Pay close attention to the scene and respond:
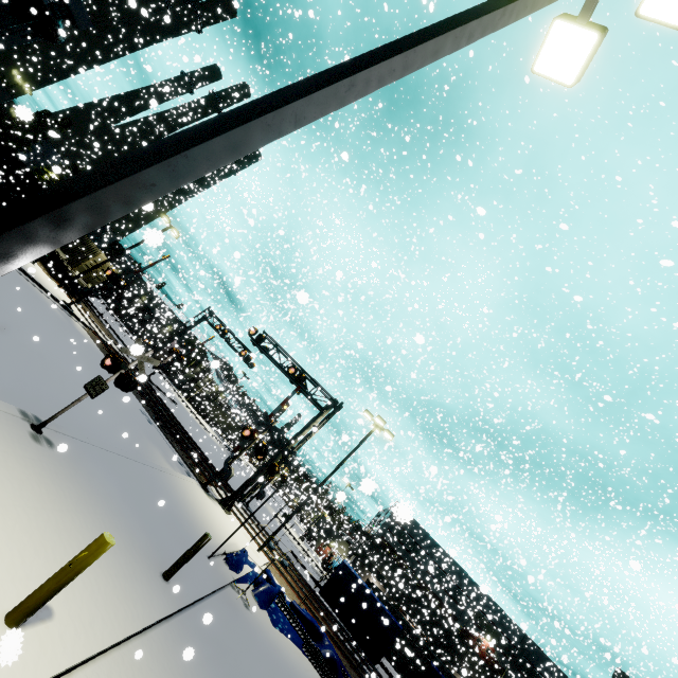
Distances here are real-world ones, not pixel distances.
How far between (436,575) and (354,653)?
3945 centimetres

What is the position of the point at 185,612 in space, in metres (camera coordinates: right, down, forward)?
(-3.44, 6.16, 7.63)

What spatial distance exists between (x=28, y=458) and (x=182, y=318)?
221ft

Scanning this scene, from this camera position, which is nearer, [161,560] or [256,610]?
[161,560]

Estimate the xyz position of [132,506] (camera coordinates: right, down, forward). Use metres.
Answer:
(-5.39, 4.40, 8.88)

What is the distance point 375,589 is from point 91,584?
28422 millimetres

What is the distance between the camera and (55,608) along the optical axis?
451 cm

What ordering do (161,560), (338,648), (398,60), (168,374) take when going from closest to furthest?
(398,60) < (161,560) < (338,648) < (168,374)

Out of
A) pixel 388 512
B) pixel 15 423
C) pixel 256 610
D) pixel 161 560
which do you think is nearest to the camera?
pixel 15 423

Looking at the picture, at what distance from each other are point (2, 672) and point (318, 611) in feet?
67.2

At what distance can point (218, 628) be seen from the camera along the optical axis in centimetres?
842

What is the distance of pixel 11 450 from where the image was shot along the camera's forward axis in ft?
20.3

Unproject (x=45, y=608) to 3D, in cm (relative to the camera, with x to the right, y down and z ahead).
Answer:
(-379, 347, 437)

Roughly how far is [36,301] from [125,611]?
1868 cm

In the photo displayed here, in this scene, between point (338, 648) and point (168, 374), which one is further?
point (168, 374)

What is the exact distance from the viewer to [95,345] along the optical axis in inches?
923

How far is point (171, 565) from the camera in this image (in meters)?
8.31

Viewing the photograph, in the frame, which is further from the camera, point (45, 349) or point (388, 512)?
point (388, 512)

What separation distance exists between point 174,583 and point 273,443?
11442 millimetres

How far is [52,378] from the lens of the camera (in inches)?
456

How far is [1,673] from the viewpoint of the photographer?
3.40 m

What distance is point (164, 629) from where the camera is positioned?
651 cm

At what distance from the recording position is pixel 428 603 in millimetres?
48062
